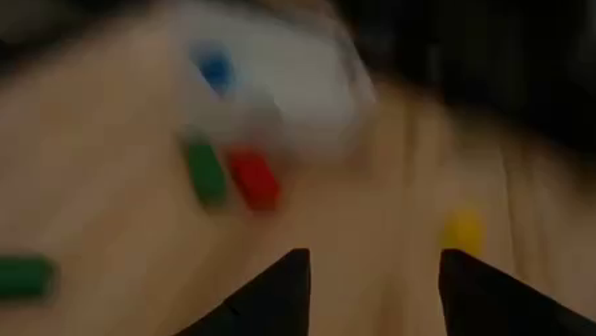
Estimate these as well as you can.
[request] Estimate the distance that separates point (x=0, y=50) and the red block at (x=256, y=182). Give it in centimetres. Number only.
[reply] 27
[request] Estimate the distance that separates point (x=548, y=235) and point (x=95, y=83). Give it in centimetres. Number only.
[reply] 53
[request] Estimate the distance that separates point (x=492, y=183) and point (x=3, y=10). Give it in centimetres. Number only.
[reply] 228
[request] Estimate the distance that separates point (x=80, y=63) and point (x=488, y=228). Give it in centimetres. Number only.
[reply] 47
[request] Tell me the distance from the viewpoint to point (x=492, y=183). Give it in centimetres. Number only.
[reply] 54
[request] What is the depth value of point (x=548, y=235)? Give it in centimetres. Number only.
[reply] 49
